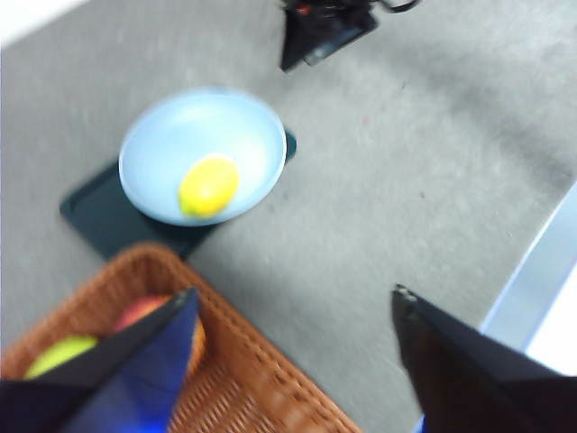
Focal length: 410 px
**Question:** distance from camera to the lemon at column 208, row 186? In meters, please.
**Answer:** The camera is 0.456m from the lemon at column 208, row 186.

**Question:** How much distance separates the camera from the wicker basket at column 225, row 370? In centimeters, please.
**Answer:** Around 38.8cm.

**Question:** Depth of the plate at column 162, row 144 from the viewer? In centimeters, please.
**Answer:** 54.1cm or so.

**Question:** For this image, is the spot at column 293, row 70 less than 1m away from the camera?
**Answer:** Yes.

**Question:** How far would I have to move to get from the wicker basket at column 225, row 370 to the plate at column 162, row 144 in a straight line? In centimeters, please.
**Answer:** I get 30.5cm.

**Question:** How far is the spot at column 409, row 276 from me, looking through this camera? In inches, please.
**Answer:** The depth is 17.5in.

